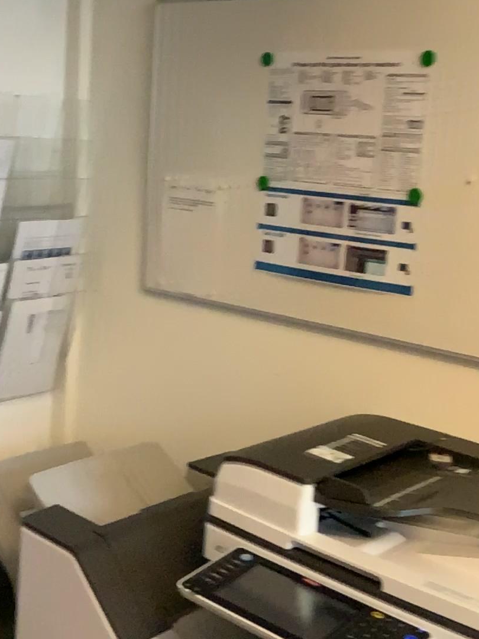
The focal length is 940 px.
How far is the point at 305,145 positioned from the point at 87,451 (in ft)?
3.44

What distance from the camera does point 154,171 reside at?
2356 mm

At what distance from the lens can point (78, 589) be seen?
5.57ft

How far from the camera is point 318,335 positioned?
212 cm

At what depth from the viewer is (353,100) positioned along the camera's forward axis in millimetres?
1973

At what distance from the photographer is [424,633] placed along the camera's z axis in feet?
4.70

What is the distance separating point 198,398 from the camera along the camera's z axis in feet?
7.79

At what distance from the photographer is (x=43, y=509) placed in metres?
1.86

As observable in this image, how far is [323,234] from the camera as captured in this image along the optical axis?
2.06 m

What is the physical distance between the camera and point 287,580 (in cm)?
155

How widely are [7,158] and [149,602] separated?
1226 mm

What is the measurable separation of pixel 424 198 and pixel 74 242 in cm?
105

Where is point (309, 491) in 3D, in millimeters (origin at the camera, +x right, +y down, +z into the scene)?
(120, 294, 1657)

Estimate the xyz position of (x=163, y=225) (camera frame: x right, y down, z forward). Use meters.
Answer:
(-0.19, -0.24, 2.36)

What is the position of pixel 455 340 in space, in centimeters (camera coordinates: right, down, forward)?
(43, 4, 191)
